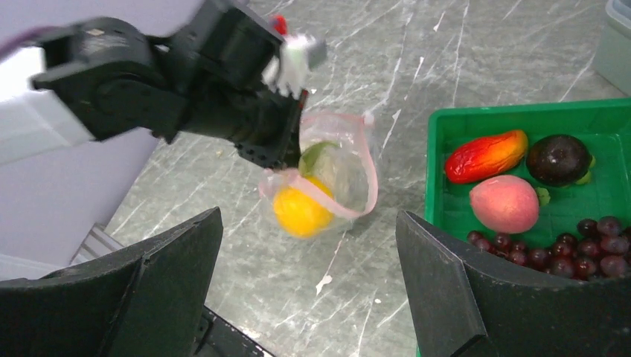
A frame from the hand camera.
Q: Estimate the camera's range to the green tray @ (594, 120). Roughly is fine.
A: The depth is 40cm.
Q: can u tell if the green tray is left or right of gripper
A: Hmm, right.
